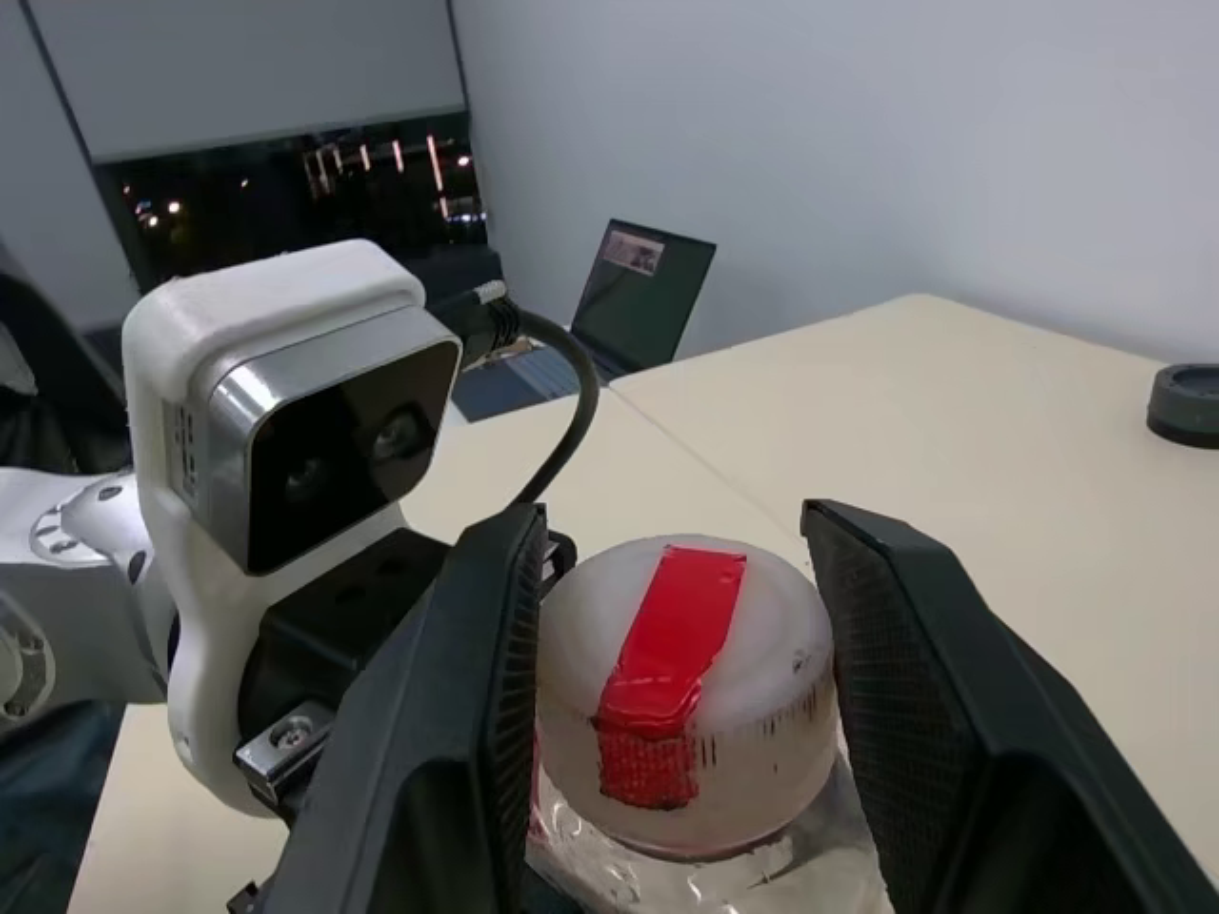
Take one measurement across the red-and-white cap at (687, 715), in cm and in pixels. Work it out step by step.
True size ≈ 4.1 cm
Opposite edges: (674, 538), (698, 855)
Size in the image = √((698 − 674)² + (855 − 538)²) = 318 px
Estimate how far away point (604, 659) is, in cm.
8.8
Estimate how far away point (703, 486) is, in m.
0.538
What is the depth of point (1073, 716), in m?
0.063
